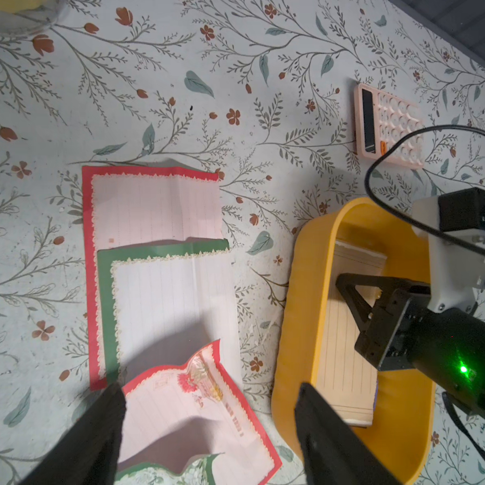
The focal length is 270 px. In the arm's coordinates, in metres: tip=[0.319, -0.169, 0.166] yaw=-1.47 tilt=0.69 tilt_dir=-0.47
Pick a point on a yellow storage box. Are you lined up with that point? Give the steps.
Yellow storage box: pixel (363, 226)
Going straight down, the gripper lands at: (137, 324)
Error right in the picture ~ 0.234 m
Error up in the picture ~ 0.084 m
Picture right, in the arm's axes = (cos(yaw), sin(yaw)) = (cos(-1.47), sin(-1.47)) = (0.101, -0.995)
Picture up, in the arm's axes = (-sin(yaw), cos(yaw)) = (0.995, 0.101)
Move = error right * picture right + error up * picture up = 0.234 * (0.101, -0.995) + 0.084 * (0.995, 0.101) = (0.107, -0.224) m
Target = tip + move = (0.319, -0.169) + (0.107, -0.224) = (0.426, -0.393) m
Distance to move = sqrt(0.107**2 + (-0.224)**2) = 0.248 m
Lined up (within 0.02 m)? 0.248 >= 0.02, so no
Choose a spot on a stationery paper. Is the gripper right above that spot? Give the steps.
Stationery paper: pixel (164, 287)
Going straight down, the gripper lands at: (137, 324)
Error right in the picture ~ 0.022 m
Error up in the picture ~ 0.028 m
Picture right, in the arm's axes = (cos(yaw), sin(yaw)) = (cos(-1.47), sin(-1.47)) = (0.101, -0.995)
Picture up, in the arm's axes = (-sin(yaw), cos(yaw)) = (0.995, 0.101)
Move = error right * picture right + error up * picture up = 0.022 * (0.101, -0.995) + 0.028 * (0.995, 0.101) = (0.030, -0.019) m
Target = tip + move = (0.319, -0.169) + (0.030, -0.019) = (0.349, -0.188) m
Distance to move = sqrt(0.030**2 + (-0.019)**2) = 0.036 m
Lined up (within 0.02 m)? 0.036 >= 0.02, so no
